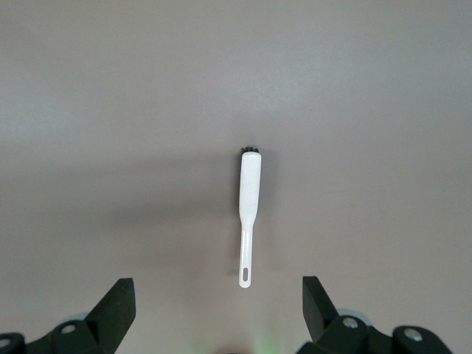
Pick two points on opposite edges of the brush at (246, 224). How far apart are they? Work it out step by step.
True size: about 27.9 cm
Endpoints: (243, 288), (251, 151)
Apparent size = sqrt((251 - 243)^2 + (288 - 151)^2) = 137 px
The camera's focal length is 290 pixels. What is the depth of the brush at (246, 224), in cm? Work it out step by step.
Distance = focal length * true size / apparent size = 290 * 27.9 / 137 = 59.1 cm
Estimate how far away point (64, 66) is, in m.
0.57
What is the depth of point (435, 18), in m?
0.56
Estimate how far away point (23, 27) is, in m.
0.56
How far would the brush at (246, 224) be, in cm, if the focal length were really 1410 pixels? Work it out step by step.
Distance = focal length * true size / apparent size = 1410 * 27.9 / 137 = 287.1 cm
